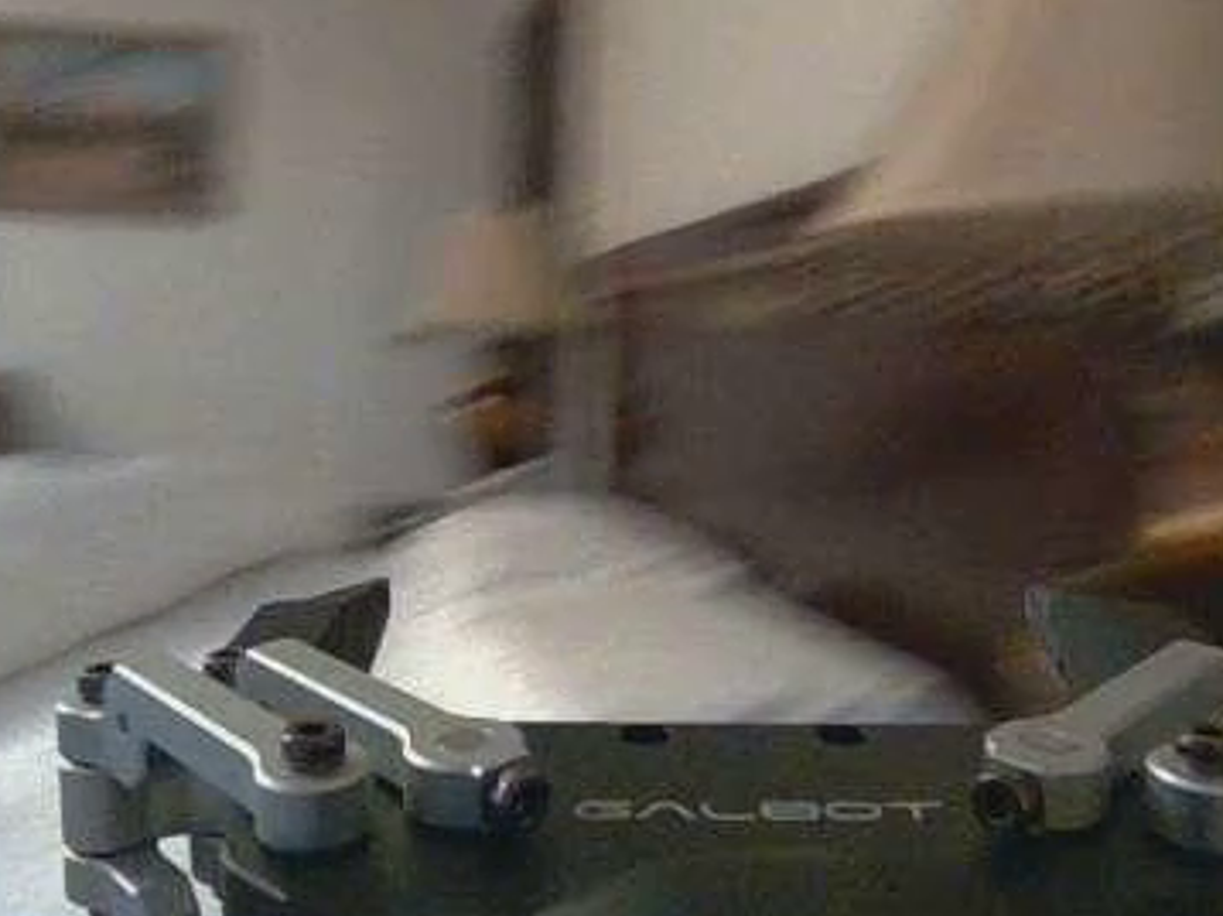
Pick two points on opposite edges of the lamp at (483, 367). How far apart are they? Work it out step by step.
Actual span ≈ 60.6 cm
Edge pixels: (483, 213), (483, 466)
Span in the image = 466 - 213 = 253 px
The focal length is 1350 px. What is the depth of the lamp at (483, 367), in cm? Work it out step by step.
Depth = focal length · actual span / span in the image = 1350 · 60.6 / 253 = 323.4 cm
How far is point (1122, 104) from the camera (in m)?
0.508
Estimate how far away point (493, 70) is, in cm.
455.0
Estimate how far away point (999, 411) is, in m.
1.238
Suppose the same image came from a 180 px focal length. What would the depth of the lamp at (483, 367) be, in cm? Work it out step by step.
Depth = focal length · actual span / span in the image = 180 · 60.6 / 253 = 43.1 cm
